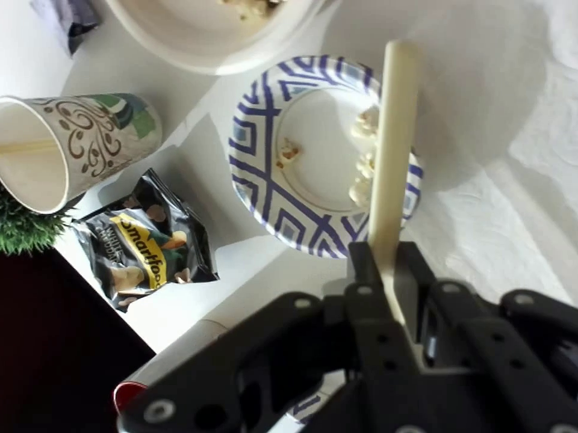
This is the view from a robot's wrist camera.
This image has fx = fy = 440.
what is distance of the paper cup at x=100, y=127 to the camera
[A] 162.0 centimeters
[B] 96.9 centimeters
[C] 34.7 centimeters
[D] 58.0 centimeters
[C]

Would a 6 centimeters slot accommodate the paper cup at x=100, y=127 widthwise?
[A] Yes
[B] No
[B]

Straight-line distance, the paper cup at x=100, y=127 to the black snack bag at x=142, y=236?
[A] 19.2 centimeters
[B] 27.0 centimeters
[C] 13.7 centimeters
[C]

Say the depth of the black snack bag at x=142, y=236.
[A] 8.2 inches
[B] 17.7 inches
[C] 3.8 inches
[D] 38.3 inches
[B]

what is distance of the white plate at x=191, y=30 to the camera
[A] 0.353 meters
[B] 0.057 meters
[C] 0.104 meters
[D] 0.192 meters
[A]

